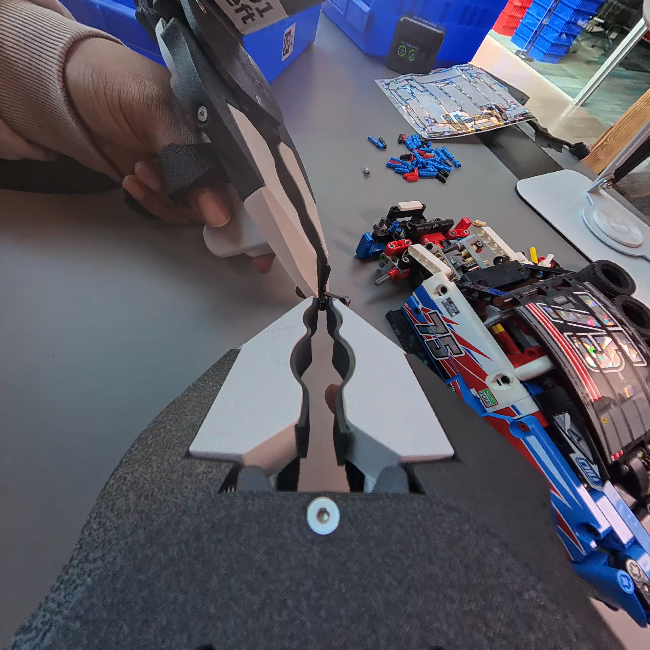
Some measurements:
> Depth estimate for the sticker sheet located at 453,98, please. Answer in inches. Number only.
16.0
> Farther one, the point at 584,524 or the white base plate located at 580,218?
white base plate located at 580,218
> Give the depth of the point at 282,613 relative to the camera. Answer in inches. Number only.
1.5
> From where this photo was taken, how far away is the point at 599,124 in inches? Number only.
104.8
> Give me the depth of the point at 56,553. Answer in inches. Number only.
4.6
